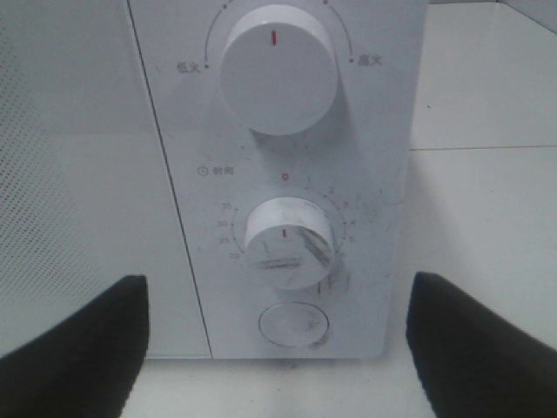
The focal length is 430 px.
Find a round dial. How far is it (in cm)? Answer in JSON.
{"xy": [279, 76], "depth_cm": 13.0}
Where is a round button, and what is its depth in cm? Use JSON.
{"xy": [291, 324], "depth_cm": 22.1}
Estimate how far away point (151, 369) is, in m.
0.256
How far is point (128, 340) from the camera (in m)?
0.104
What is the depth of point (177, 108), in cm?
15.5
